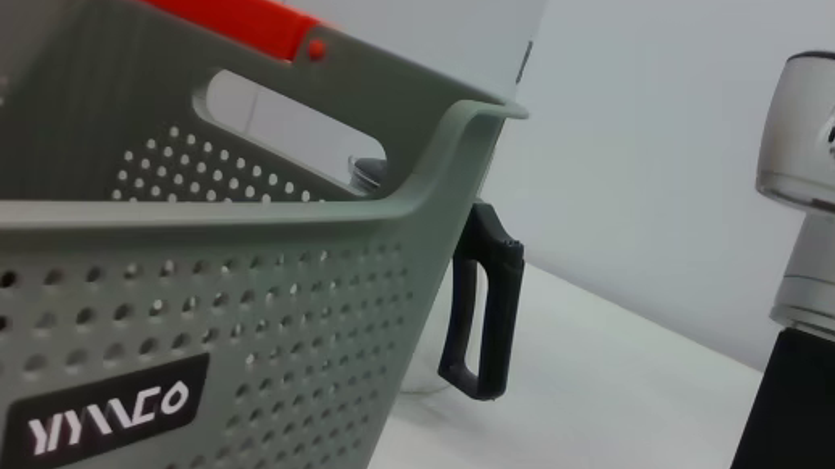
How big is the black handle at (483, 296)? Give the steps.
Physical span ~ 10.4 cm
Edge pixels: (469, 394), (495, 213)
Apparent span = sqrt((495 - 469)**2 + (394 - 213)**2) = 183 px
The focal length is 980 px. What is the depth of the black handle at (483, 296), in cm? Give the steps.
Distance from the camera = focal length * physical span / apparent span = 980 * 10.4 / 183 = 55.7 cm
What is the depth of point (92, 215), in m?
0.206
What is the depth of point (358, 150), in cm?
75.1
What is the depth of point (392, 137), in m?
0.413
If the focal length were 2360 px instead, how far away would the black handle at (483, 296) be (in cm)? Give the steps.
Distance from the camera = focal length * physical span / apparent span = 2360 * 10.4 / 183 = 134.1 cm
